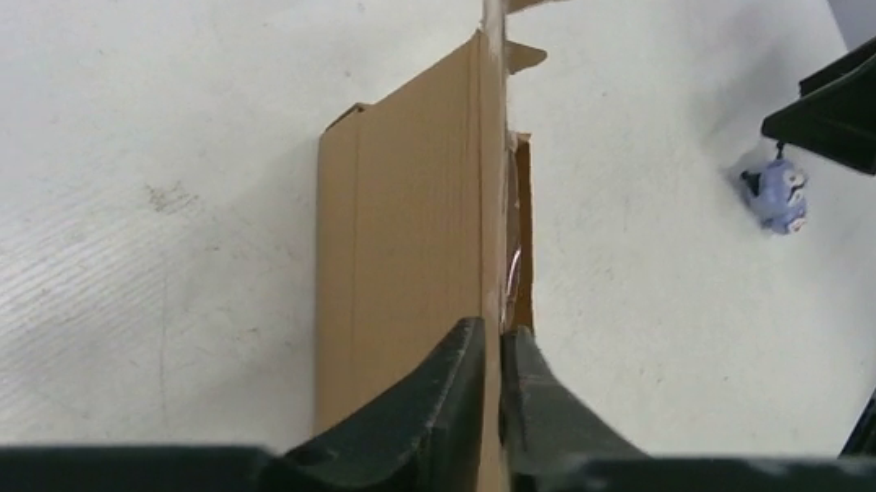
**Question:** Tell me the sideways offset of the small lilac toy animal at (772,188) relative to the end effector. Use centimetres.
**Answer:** 19.9 centimetres right.

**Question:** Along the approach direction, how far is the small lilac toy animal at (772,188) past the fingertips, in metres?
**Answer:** ~0.277 metres.

